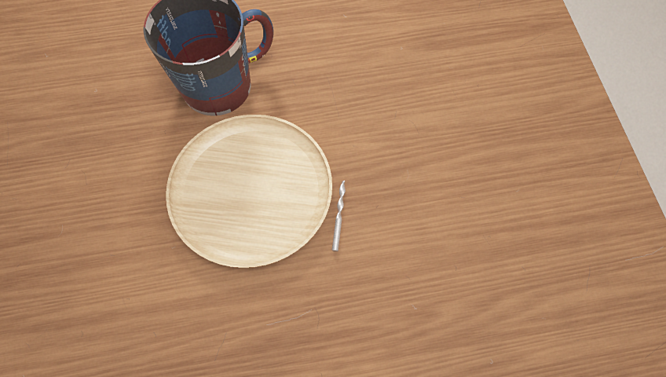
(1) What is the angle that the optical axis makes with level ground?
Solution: About 68 deg
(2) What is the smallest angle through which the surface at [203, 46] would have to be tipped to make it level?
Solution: About 85 deg
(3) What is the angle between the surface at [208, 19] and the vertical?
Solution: About 4 deg
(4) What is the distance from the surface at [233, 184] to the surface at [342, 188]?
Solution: About 10 centimeters
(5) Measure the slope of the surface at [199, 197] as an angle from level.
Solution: About 0 deg
